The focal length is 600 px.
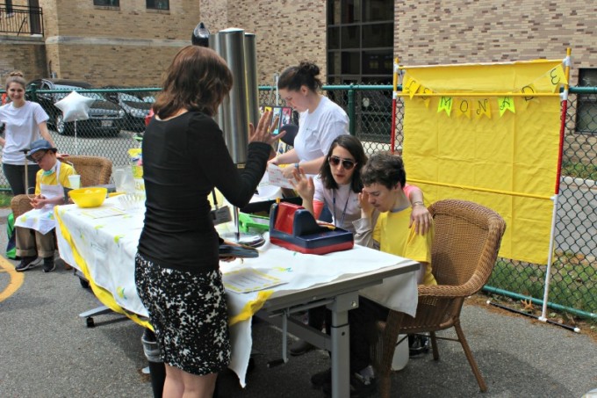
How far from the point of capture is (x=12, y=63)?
85.3 feet

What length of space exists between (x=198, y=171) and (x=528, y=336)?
9.43 feet

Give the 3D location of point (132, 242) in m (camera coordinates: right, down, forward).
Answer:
(-0.89, 0.23, 3.21)

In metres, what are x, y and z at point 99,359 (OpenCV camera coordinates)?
(-1.31, 1.06, 3.95)

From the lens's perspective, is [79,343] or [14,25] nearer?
[79,343]

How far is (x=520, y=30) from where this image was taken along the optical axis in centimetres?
1340

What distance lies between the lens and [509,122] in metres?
4.28

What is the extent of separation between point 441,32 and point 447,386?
13.0 m

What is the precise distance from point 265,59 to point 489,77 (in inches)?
671

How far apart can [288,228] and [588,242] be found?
5381 millimetres

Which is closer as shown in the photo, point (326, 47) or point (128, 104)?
point (128, 104)

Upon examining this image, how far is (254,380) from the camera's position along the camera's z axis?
3.62 metres

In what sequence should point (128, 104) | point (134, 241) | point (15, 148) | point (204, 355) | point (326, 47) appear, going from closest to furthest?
point (204, 355) → point (134, 241) → point (15, 148) → point (128, 104) → point (326, 47)

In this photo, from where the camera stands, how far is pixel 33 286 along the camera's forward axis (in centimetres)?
536

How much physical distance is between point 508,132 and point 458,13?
37.2 feet

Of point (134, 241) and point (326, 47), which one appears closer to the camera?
point (134, 241)

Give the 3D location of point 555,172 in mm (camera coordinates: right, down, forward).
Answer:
(1750, -180, 4090)

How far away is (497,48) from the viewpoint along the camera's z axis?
14.0m

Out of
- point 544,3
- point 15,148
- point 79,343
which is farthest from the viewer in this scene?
point 544,3

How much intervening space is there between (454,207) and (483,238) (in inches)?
11.8

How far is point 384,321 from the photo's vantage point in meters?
3.16

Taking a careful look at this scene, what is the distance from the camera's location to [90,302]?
4926 mm

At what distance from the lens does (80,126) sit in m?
15.6
